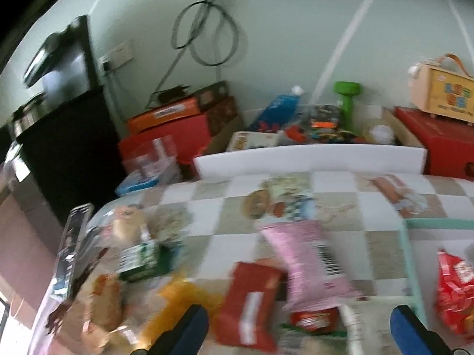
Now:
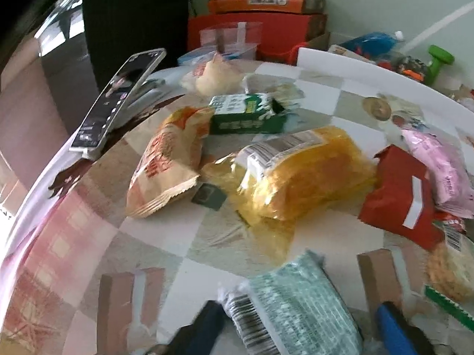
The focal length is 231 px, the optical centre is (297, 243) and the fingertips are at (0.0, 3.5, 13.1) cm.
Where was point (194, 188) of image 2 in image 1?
[109, 343]
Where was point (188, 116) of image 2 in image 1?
[104, 280]
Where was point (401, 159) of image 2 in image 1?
[241, 277]
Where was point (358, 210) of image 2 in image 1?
[215, 334]
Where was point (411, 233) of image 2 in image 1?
[255, 347]
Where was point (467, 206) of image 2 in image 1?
[329, 295]
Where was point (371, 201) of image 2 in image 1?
[219, 325]
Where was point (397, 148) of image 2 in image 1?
[242, 263]
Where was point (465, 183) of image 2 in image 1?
[317, 274]
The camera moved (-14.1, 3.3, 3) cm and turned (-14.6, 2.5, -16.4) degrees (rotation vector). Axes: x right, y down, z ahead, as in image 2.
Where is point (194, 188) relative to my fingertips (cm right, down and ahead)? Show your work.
In image 1: (109, 343)
Lens distortion: too large to triangulate
Depth by eye ≈ 15.8 cm
Right of the camera ≈ -7.8 cm
Down from the camera ≈ -4.1 cm
From the fingertips = (right, down, depth) − fingertips = (-7.8, -4.1, 15.8) − (0.0, 3.5, 13.1) = (-7.8, -7.6, 2.7) cm
Is that point where the fingertips would close? no
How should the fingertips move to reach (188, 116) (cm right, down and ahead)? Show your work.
In image 1: (104, 280)
Lens distortion: too large to triangulate
Depth by eye ≈ 15.1 cm
Right of the camera ≈ -8.8 cm
Down from the camera ≈ -10.3 cm
From the fingertips = (right, down, depth) − fingertips = (-8.8, -10.3, 15.1) − (0.0, 3.5, 13.1) = (-8.8, -13.8, 2.0) cm
Is that point where the fingertips would close? no
